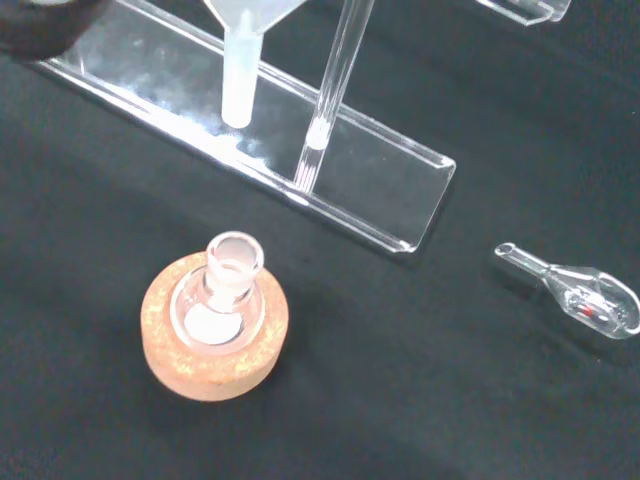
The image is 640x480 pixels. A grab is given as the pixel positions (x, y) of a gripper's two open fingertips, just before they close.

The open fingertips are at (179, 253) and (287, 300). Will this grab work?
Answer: Yes

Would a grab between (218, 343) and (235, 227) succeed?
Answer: Yes

